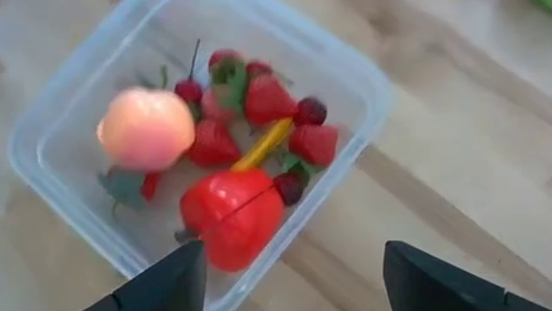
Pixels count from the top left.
the strawberry located at (312,139) side relative to gripper (left/right) ... Right
the strawberry located at (312,139) forward distance from tips along the approach axis ... 0.155 m
TCP lateral offset to the berry located at (270,106) ... Left by 0.009 m
Wrist-cam up/down from the gripper's centerline toward the berry located at (270,106) ... Up
the berry located at (270,106) ahead of fingertips along the gripper's pointing direction ... 0.165 m
